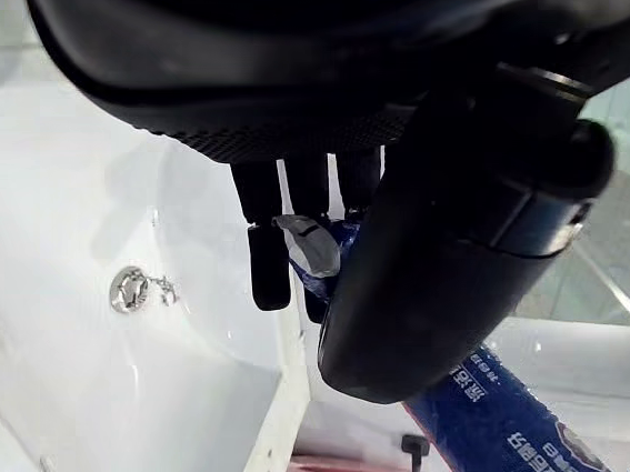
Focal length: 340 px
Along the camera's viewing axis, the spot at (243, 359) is 20.9 in out.
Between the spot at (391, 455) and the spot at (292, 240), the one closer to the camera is the spot at (292, 240).
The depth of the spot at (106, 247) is 15.3 in.
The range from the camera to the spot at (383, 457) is 27.6 in.
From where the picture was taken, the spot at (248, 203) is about 5.3 in away.
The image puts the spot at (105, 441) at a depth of 14.5 in.
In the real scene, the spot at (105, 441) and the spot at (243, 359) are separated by 7.9 in, point to point.
